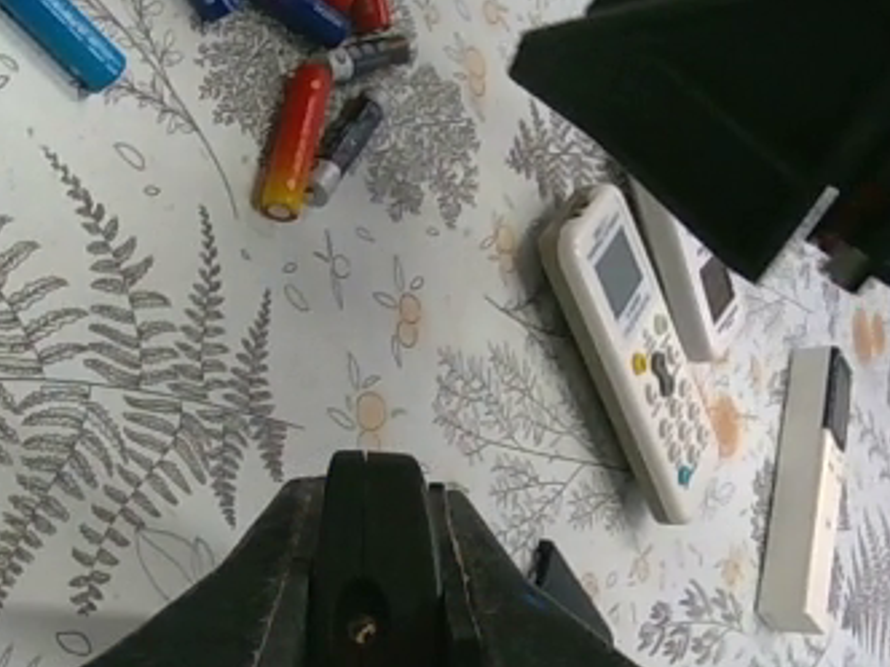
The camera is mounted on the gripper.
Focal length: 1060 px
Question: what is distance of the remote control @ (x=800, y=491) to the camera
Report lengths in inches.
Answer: 21 in.

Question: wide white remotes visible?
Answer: Yes.

